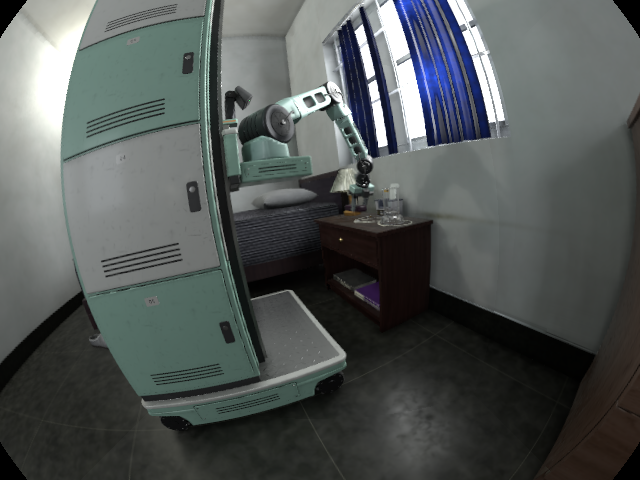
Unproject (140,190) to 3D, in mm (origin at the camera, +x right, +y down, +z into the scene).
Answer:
(-348, -96, 340)

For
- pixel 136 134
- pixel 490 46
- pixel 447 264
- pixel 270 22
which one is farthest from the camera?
pixel 270 22

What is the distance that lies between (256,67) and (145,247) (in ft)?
8.172

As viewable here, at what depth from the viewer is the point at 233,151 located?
456mm

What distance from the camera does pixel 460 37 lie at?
504mm

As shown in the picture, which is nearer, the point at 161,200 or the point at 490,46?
the point at 161,200

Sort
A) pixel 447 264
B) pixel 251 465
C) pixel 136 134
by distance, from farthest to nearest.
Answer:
pixel 447 264 > pixel 251 465 > pixel 136 134

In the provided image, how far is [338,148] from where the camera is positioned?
1.557 m

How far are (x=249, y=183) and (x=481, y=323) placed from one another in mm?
983

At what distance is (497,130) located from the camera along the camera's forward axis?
0.577m

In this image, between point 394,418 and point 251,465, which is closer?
point 251,465

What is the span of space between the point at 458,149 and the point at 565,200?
0.448m

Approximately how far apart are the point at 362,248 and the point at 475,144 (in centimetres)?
61.6

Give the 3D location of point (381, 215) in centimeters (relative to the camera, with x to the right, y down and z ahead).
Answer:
(31.1, -12.4, 112.2)

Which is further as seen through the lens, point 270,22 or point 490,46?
point 270,22

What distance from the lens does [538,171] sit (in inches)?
17.50

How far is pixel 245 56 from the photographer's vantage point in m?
1.850

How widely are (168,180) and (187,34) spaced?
0.352 meters

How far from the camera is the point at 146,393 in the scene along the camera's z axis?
0.383 metres

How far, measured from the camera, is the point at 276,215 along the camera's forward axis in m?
1.353

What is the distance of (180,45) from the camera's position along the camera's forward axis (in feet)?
0.987

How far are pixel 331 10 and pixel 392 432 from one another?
2332 mm

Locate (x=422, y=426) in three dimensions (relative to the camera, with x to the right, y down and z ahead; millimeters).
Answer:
(281, 512, 433)
